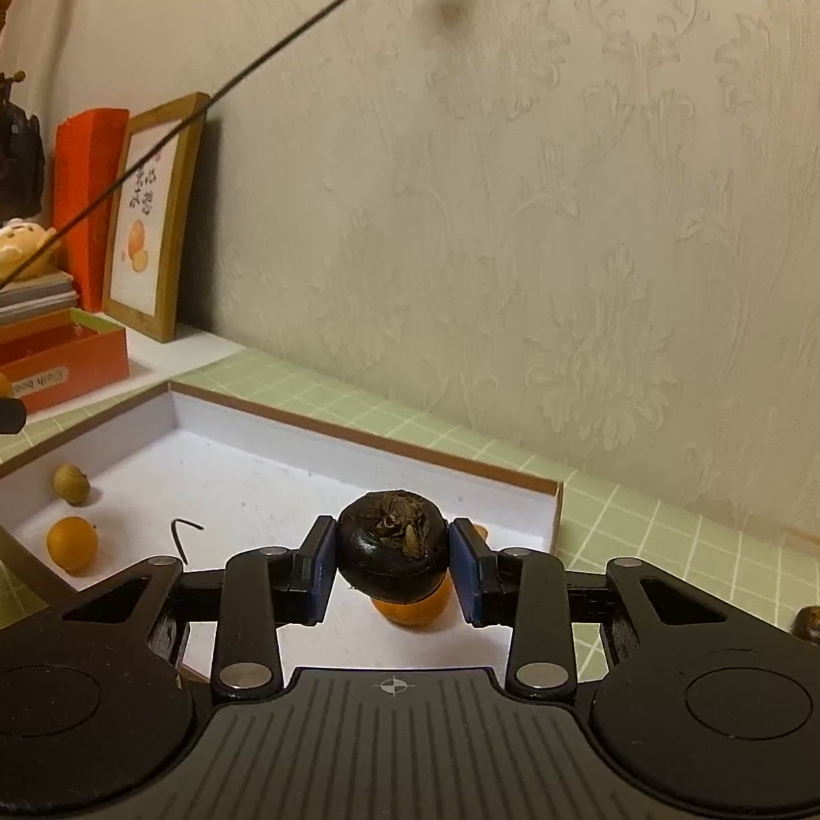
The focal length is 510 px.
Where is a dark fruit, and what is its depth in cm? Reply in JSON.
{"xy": [392, 534], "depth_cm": 13.4}
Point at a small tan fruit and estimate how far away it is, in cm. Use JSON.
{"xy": [69, 482], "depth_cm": 29.6}
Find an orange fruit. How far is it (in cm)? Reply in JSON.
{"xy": [73, 537], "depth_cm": 24.3}
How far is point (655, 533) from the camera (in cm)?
33.1
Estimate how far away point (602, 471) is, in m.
0.421
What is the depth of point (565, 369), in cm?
41.8
